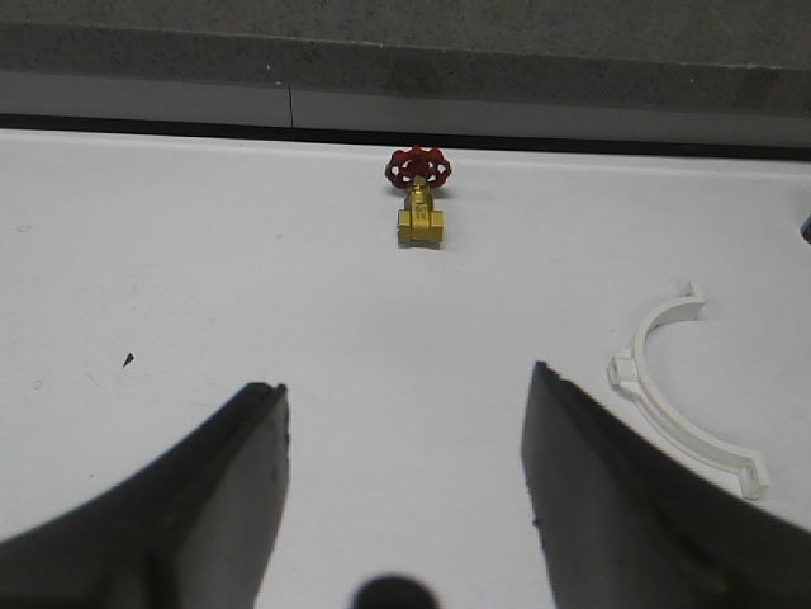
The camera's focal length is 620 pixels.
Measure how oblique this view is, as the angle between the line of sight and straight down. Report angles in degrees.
approximately 38 degrees
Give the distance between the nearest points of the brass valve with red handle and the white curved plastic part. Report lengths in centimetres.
approximately 15 cm
